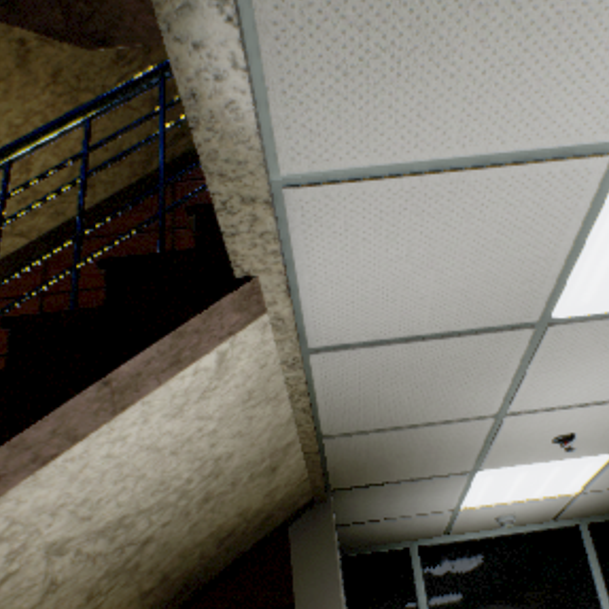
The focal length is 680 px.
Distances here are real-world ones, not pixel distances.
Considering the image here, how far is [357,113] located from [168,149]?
423 cm

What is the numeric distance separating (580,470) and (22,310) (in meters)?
4.32

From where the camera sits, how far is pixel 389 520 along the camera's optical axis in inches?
210

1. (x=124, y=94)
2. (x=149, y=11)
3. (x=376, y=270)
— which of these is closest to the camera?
(x=149, y=11)

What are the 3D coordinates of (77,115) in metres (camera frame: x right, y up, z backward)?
(-0.82, 0.68, -2.63)

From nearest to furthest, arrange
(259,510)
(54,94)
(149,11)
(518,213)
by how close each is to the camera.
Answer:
(149,11)
(518,213)
(259,510)
(54,94)

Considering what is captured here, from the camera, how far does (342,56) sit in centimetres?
156

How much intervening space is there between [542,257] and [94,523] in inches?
74.1

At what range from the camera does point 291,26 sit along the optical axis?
4.89 ft

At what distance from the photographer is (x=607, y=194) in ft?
6.77

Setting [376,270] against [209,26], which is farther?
[376,270]

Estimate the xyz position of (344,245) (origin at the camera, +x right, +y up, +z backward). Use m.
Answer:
(0.14, 0.18, -2.16)

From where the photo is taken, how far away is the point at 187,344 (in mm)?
2122

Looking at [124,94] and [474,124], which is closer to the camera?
[474,124]

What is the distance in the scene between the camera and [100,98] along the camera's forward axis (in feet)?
8.74

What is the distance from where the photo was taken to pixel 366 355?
111 inches

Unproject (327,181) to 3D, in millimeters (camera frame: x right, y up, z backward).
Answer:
(73, 338, -1923)

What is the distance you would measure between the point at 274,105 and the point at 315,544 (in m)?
3.26

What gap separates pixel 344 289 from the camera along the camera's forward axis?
7.80ft

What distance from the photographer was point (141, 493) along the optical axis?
262cm

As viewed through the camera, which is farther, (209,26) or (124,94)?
(124,94)

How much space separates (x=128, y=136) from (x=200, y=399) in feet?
11.4

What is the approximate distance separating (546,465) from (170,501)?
9.05 feet
